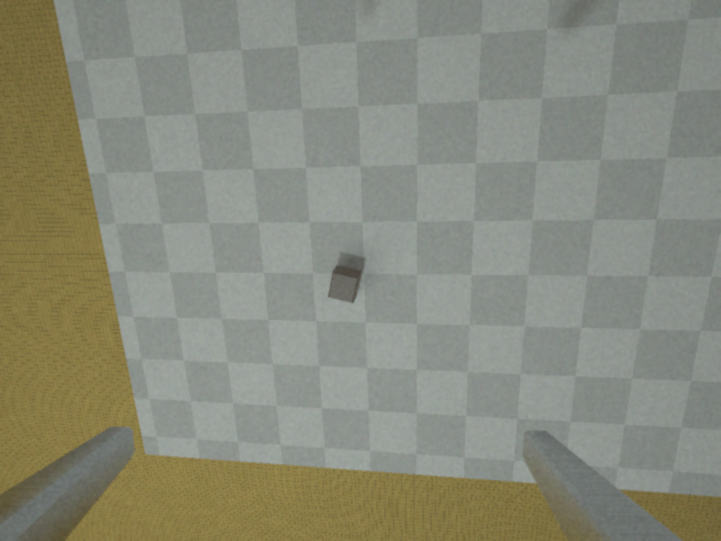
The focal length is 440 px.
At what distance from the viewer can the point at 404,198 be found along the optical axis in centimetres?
31.7

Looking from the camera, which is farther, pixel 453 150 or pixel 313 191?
pixel 313 191

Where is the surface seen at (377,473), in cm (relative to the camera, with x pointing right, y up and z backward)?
(5.5, -63.6, -137.9)

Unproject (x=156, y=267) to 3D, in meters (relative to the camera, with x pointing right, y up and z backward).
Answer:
(-0.168, 0.002, -0.362)

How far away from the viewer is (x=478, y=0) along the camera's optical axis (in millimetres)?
276

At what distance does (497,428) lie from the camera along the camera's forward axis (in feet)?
1.179

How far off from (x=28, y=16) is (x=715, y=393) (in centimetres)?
156.1

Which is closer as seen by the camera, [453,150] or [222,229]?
[453,150]

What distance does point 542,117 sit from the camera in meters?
0.290

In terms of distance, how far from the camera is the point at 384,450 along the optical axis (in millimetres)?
381

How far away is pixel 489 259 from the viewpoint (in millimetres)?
321

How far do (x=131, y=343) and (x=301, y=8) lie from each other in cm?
30.2

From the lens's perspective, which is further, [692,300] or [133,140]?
[133,140]

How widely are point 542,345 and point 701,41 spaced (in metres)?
0.218

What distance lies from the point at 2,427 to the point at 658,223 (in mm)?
2007

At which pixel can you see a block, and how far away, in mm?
(345, 283), 323 mm

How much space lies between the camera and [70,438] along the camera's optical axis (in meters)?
1.518

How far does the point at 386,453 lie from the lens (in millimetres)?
381
